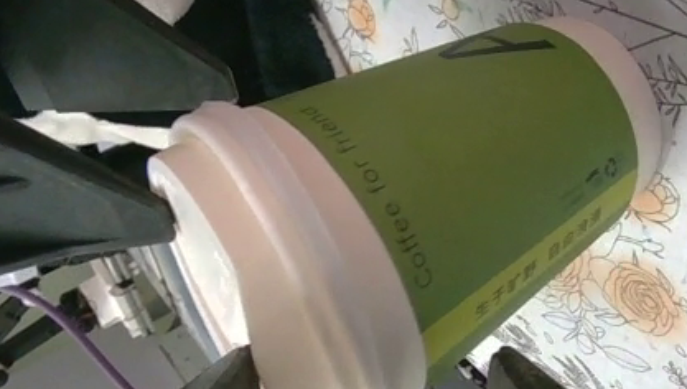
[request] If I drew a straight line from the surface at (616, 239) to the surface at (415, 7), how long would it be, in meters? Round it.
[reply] 0.11
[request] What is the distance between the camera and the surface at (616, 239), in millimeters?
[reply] 223
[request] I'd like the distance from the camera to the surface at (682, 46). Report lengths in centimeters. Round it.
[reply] 17
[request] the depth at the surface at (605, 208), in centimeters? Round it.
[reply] 18
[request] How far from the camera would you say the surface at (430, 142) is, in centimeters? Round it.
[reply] 15
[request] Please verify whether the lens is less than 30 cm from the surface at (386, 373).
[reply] yep
